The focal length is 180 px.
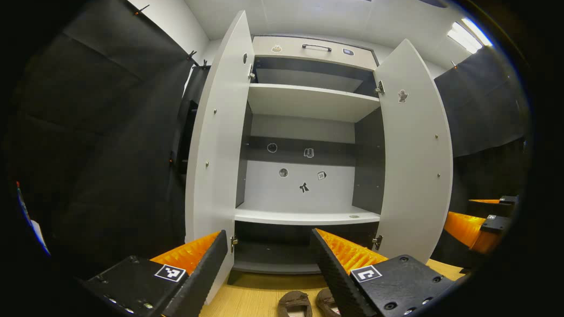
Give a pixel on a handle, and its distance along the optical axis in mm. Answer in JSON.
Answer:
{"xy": [314, 45], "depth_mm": 533}

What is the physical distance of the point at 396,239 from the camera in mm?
331

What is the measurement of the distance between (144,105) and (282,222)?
88.1 centimetres

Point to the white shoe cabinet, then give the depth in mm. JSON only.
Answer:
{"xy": [303, 217], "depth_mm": 478}

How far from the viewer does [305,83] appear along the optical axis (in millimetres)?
714

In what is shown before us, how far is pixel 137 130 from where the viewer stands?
1.989 feet

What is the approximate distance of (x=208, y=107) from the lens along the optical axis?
0.233 meters

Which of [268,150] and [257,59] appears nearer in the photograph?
[257,59]

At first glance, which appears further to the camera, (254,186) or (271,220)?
(254,186)

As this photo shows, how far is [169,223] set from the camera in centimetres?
75.0

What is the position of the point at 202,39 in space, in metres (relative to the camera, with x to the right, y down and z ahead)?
(-1.063, -1.828, 1.618)

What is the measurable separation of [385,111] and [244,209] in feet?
1.946

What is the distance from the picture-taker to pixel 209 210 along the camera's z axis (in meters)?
0.264

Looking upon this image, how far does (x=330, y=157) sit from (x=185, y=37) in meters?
2.116

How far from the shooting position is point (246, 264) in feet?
1.366

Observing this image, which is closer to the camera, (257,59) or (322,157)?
(257,59)

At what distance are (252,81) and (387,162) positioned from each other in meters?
0.551

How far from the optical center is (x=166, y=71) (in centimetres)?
74.8

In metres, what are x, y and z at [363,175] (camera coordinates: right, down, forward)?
(0.333, 0.080, 0.648)
